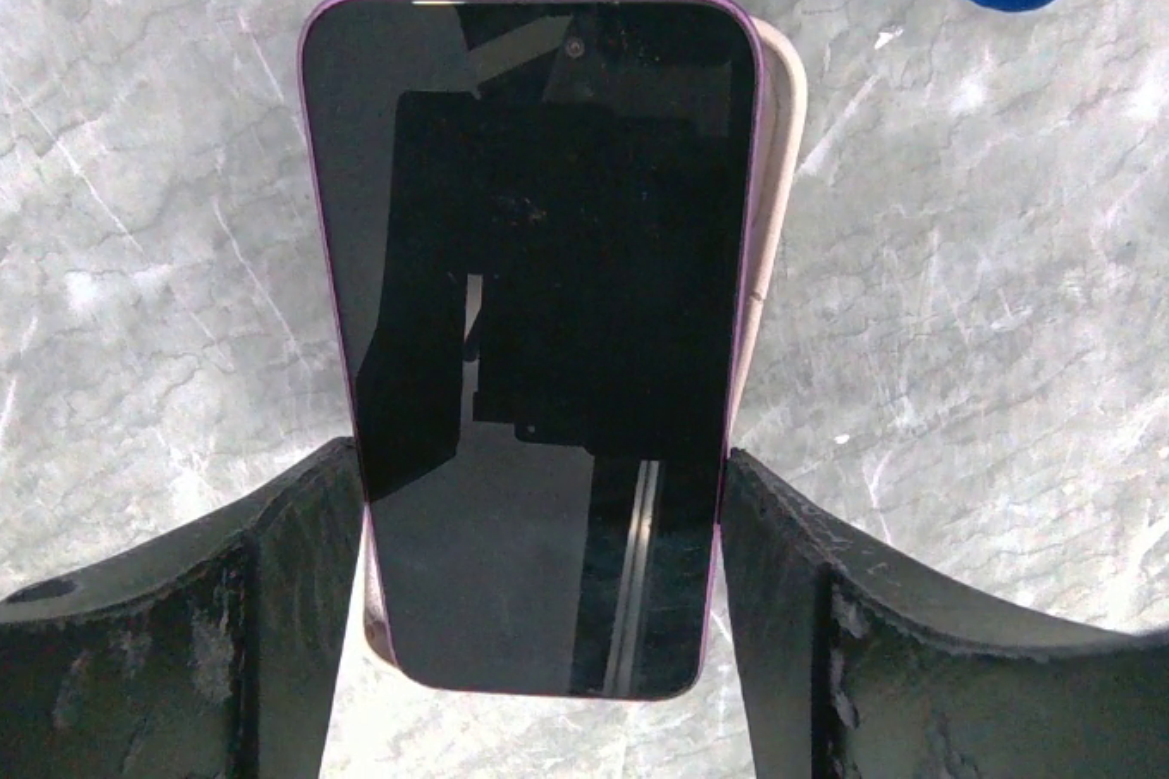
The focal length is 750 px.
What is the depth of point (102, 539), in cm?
17.2
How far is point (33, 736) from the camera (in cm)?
5.9
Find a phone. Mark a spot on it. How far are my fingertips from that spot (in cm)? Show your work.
Where the fingertips would meet: at (548, 458), depth ~ 14.9 cm
Phone: at (533, 116), depth ~ 10.9 cm
Forward = object depth - fingertip depth = 10.9 - 14.9 = -4.0 cm
Right of the fingertips ~ -0.1 cm
Down from the fingertips ~ -5.5 cm
Total distance = sqrt(forward**2 + right**2 + down**2) = sqrt((-4.0)**2 + (-0.1)**2 + (-5.5)**2) = 6.8 cm
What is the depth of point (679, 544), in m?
0.145
